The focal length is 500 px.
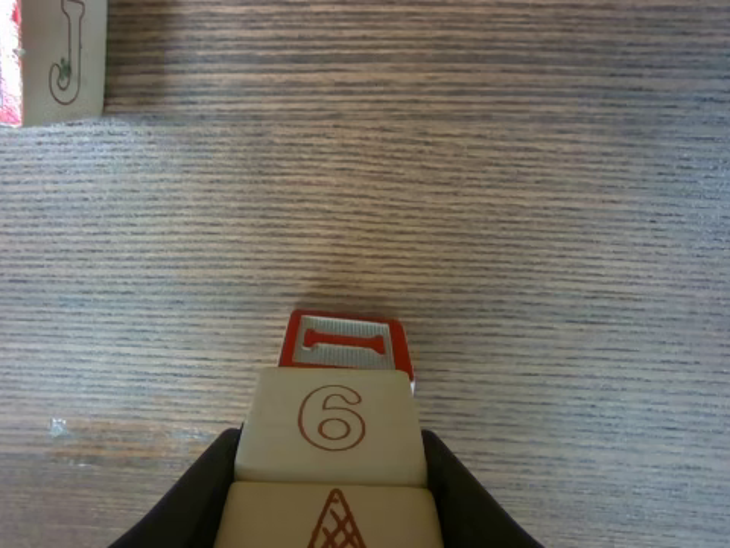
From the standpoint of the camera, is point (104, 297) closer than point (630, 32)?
No

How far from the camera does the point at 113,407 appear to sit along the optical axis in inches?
5.65

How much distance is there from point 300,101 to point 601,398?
4.56 inches

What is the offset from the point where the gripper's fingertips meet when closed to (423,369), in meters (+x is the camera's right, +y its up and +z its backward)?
(0.023, 0.008, -0.045)

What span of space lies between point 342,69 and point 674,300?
103 mm

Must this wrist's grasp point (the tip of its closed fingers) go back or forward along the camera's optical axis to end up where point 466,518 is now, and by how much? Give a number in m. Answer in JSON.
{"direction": "back", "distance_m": 0.032}

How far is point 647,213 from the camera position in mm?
125

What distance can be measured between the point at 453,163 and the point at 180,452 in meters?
0.12

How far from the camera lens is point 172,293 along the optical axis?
0.426 ft

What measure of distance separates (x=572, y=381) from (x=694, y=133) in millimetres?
69

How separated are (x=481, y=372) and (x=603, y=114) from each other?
72 mm

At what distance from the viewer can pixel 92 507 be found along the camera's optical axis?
0.16 metres

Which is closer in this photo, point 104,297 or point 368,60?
point 368,60

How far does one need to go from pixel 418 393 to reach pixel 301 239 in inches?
2.21

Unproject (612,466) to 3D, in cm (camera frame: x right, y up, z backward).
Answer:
(7.4, -5.8, -15.4)

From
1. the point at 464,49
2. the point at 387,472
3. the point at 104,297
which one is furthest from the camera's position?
the point at 104,297

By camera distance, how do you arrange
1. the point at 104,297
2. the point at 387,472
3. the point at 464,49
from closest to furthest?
the point at 387,472 < the point at 464,49 < the point at 104,297

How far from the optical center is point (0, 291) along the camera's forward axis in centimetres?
12.9

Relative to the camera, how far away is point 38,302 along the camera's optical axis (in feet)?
0.43

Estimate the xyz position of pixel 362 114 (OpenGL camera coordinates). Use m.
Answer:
(-0.001, 0.037, -0.114)

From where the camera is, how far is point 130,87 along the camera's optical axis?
11.0 centimetres

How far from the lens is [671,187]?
123mm

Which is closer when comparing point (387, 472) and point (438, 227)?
point (387, 472)

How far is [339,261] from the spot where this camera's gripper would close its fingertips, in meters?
0.05

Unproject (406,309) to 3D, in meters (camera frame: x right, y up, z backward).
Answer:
(0.011, -0.010, -0.133)

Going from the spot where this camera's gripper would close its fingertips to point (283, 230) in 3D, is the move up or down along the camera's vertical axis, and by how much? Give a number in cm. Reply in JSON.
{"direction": "up", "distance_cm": 4.5}

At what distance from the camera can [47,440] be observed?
0.15m
